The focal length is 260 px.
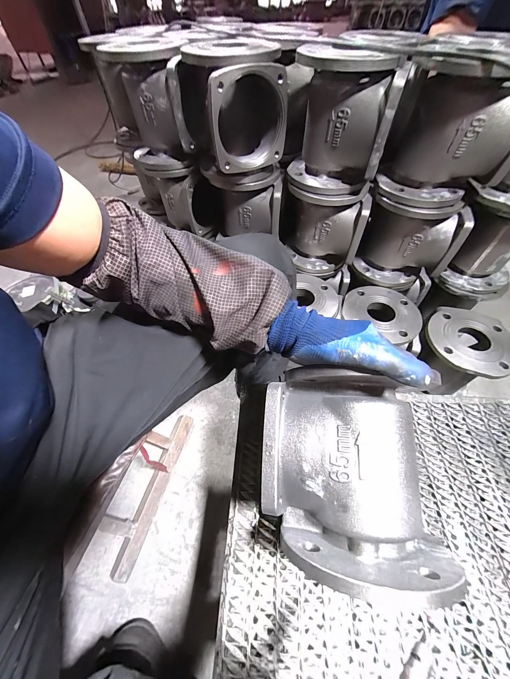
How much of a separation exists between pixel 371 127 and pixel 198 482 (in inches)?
30.55

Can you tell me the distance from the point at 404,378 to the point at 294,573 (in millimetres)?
310

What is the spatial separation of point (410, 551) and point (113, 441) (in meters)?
0.343

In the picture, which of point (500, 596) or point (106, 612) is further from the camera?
point (106, 612)

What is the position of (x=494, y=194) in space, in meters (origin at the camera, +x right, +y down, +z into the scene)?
(0.445, -0.270, 0.485)

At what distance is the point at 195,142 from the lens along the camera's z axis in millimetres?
584

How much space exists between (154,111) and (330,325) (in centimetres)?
60.8

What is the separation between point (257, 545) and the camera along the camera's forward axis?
36.4 cm

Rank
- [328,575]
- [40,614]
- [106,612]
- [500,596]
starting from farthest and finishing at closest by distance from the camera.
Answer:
[106,612] → [500,596] → [40,614] → [328,575]

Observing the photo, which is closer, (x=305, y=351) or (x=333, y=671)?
(x=305, y=351)

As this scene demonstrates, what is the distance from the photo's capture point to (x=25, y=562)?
0.245 meters

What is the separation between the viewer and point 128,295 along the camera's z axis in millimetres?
269

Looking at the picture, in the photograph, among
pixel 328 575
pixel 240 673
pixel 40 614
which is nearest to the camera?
pixel 328 575

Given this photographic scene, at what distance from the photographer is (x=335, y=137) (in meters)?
0.474

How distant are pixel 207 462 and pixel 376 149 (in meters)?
0.711

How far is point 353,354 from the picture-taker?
0.793ft

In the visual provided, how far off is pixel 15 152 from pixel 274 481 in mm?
338

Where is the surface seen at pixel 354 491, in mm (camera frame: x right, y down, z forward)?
(99, 150, 257)

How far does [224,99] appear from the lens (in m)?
0.568

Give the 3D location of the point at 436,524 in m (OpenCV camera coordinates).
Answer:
(0.260, 0.266, 0.373)

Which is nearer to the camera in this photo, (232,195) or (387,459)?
(387,459)

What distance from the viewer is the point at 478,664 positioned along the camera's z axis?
0.296 m

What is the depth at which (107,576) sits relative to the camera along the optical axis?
19.76 inches
